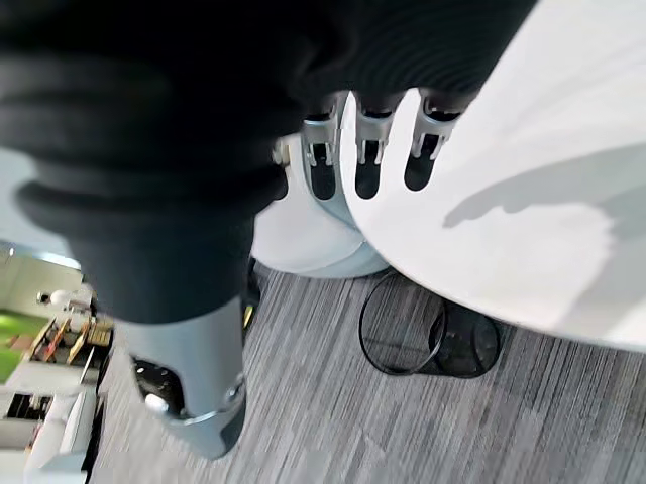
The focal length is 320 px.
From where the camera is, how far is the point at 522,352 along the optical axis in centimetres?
65.2

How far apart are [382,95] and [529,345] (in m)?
0.752

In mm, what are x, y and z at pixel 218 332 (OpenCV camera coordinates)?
(-20, 17, 70)

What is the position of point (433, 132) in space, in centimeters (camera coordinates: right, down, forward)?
(5.1, -5.1, 13.0)

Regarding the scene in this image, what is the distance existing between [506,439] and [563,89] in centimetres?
66.9

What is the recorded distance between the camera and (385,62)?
0.062m

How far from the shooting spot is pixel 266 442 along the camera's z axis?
3.745 ft

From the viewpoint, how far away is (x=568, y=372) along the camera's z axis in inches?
23.11

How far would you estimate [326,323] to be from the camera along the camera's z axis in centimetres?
111.9

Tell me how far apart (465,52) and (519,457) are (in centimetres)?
77.4

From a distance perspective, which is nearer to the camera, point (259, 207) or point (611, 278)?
point (259, 207)

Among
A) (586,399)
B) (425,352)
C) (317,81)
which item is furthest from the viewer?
(425,352)

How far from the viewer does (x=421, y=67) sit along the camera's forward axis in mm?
65

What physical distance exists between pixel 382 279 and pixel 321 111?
2.966 ft

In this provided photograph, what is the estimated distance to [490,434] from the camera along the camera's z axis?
646 millimetres

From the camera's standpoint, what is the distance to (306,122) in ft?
0.392

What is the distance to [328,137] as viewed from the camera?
0.139 m

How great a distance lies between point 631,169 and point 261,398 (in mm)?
1308

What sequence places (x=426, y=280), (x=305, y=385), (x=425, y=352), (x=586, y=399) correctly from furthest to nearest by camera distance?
(x=305, y=385) → (x=425, y=352) → (x=586, y=399) → (x=426, y=280)

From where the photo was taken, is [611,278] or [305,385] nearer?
[611,278]

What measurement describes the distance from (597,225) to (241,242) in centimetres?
18.5

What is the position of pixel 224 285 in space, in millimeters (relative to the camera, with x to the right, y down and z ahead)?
(-17, 6, 64)

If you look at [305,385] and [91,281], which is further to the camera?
[305,385]
